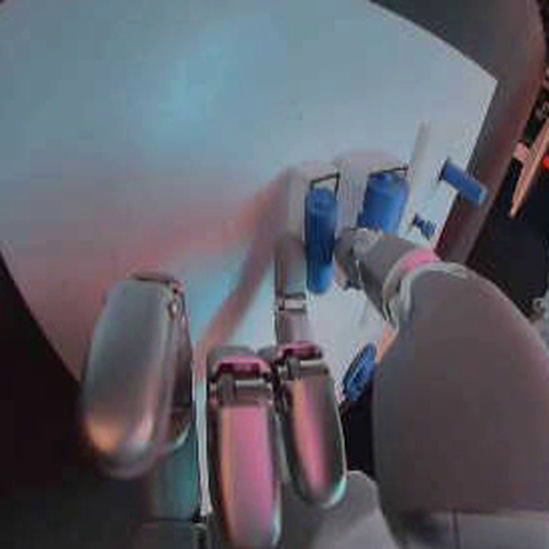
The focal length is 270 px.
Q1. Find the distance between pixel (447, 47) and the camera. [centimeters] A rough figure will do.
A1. 14 cm

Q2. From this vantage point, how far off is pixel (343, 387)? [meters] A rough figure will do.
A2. 0.34 m

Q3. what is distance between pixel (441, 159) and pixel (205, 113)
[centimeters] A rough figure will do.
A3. 21 cm

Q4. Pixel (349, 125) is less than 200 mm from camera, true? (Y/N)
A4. Y

